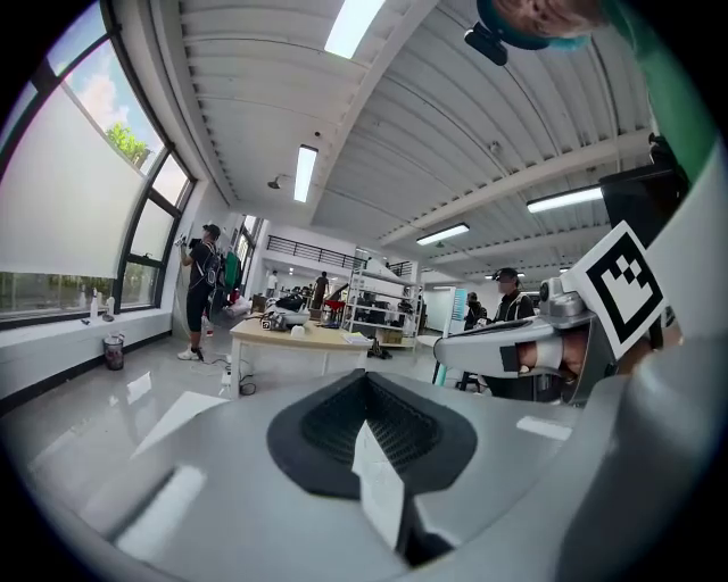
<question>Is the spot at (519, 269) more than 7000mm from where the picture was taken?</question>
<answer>No.</answer>
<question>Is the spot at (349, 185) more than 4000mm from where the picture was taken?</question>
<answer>No.</answer>
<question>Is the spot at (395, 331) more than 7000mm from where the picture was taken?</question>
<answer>No.</answer>
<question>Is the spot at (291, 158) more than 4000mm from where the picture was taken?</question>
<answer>No.</answer>
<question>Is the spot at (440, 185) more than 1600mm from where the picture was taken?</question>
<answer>Yes.</answer>
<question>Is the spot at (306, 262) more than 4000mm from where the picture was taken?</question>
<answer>Yes.</answer>
